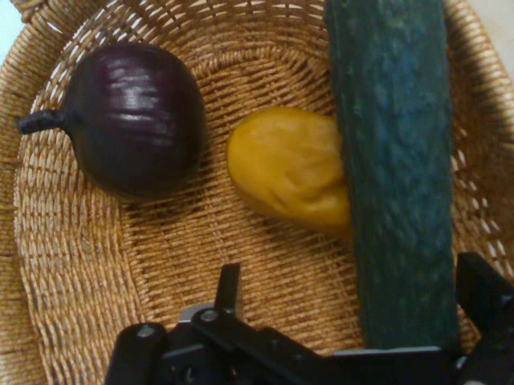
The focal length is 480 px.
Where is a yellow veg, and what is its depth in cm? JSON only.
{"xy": [285, 172], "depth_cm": 20.7}
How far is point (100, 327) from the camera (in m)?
0.28
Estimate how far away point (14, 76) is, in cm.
25.6
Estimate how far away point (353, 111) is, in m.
0.17
